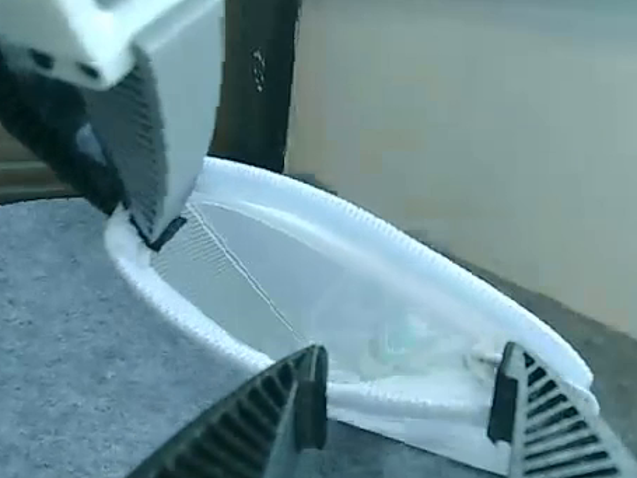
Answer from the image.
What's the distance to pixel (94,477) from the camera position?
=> 11.2 in
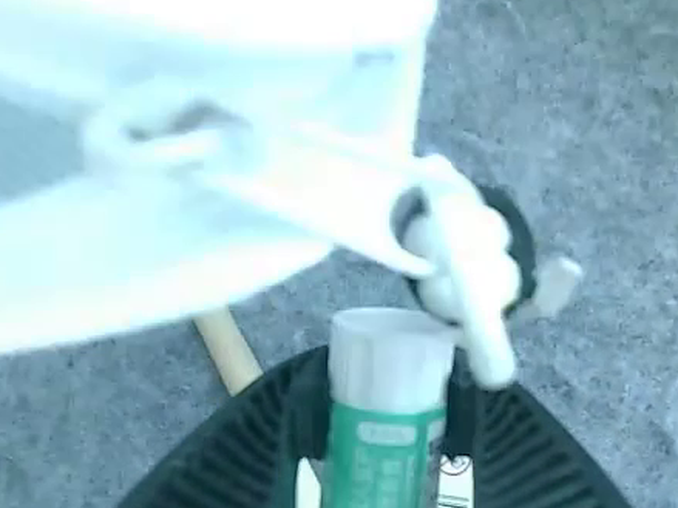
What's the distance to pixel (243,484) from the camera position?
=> 3.6 in
